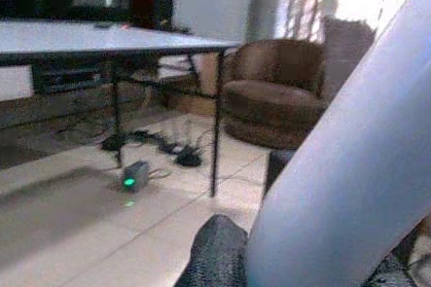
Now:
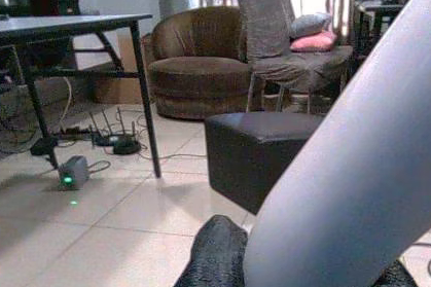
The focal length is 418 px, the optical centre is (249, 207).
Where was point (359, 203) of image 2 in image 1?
moved
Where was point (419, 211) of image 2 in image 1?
on the gripper
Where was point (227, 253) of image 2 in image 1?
on the gripper
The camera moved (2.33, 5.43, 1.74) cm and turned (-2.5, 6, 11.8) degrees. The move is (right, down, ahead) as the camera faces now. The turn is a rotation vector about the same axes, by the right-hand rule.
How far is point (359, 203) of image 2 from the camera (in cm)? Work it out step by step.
Match in image 1: it moved, so can't triangulate
Estimated depth ≈ 6.0 cm
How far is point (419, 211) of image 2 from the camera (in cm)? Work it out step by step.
Match in image 1: it moves with the camera, so can't triangulate
Estimated depth ≈ 6.0 cm
